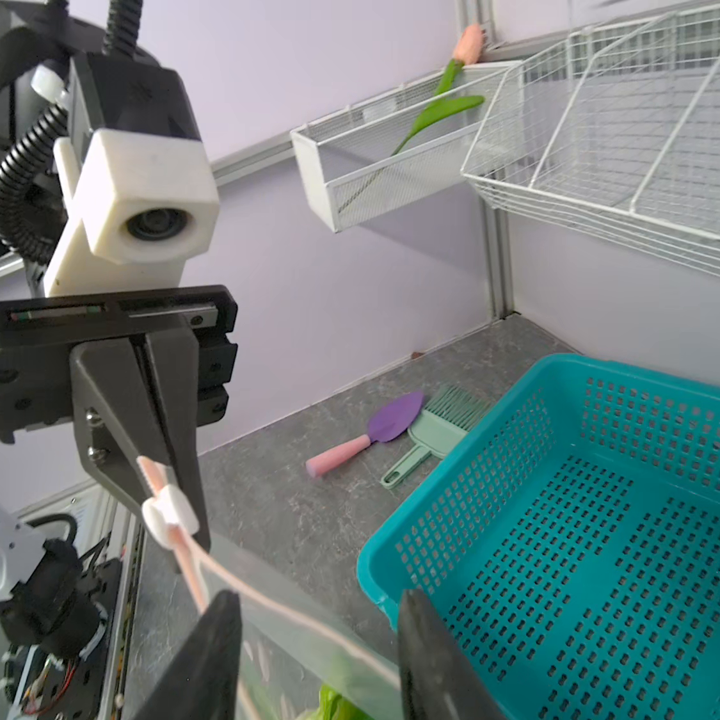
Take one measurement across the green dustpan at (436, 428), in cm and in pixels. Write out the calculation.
True size ≈ 18.7 cm
Edge pixels: (384, 486), (470, 393)
Apparent size = √((470 − 384)² + (486 − 393)²) = 127 px
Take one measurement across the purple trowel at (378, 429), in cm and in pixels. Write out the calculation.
True size ≈ 20.8 cm
Edge pixels: (312, 476), (423, 399)
Apparent size = √((423 − 312)² + (476 − 399)²) = 135 px
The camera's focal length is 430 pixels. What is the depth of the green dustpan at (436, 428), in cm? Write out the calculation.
Distance from the camera = focal length × true size ÷ apparent size = 430 × 18.7 ÷ 127 = 63.3 cm
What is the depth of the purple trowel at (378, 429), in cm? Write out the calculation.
Distance from the camera = focal length × true size ÷ apparent size = 430 × 20.8 ÷ 135 = 66.3 cm
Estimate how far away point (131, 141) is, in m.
0.110
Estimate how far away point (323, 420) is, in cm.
73.2
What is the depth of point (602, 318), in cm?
60.2
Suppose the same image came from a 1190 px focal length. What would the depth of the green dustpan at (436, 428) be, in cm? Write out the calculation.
Distance from the camera = focal length × true size ÷ apparent size = 1190 × 18.7 ÷ 127 = 175.2 cm
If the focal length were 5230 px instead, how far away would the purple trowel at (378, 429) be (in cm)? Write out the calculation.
Distance from the camera = focal length × true size ÷ apparent size = 5230 × 20.8 ÷ 135 = 805.8 cm
